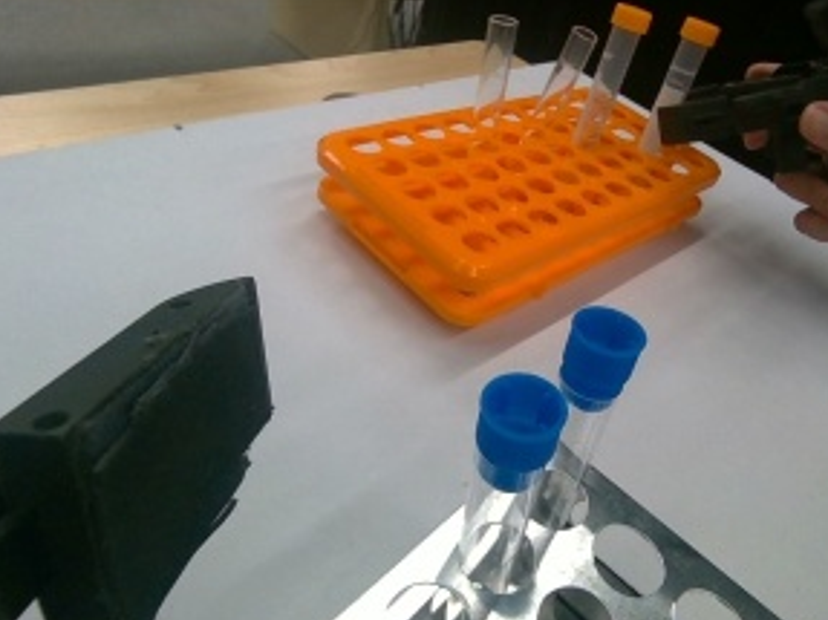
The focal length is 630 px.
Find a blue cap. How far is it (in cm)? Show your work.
Pixel: (607, 338)
Edges: (576, 402), (617, 313)
Span in pixels = √((617 - 576)² + (402 - 313)²) = 98 px
Physical span ≈ 2.2 cm
Distance from the camera = focal length · physical span / span in pixels = 630 · 2.2 / 98 = 14.1 cm
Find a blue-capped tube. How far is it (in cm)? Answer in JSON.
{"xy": [523, 408], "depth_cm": 11.8}
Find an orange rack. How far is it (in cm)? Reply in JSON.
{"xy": [489, 209], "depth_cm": 31.6}
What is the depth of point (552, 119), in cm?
41.0
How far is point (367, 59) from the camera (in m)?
0.582
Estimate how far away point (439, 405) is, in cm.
27.1
